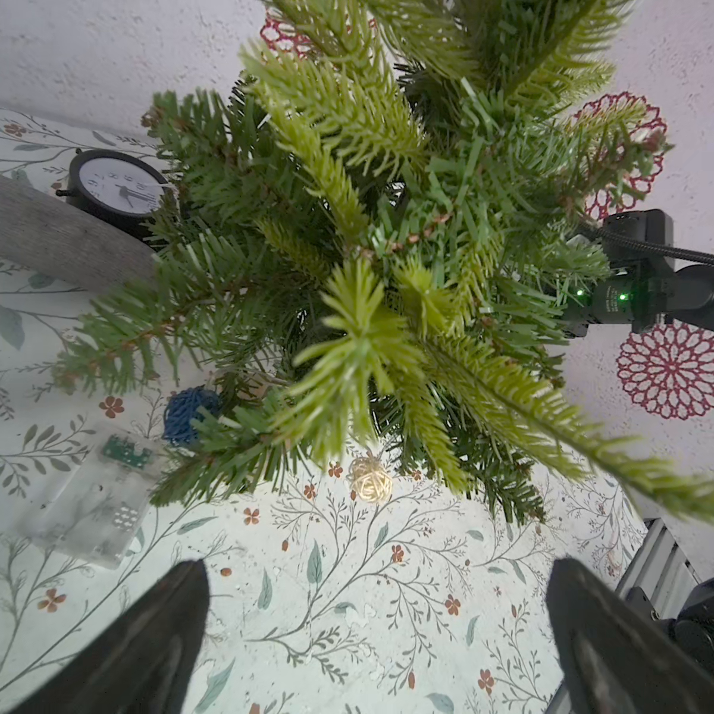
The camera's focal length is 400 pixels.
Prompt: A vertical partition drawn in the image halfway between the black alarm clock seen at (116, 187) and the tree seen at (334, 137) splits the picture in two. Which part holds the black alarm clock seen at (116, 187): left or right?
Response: left

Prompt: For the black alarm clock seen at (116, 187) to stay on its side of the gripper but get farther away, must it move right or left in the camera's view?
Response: left

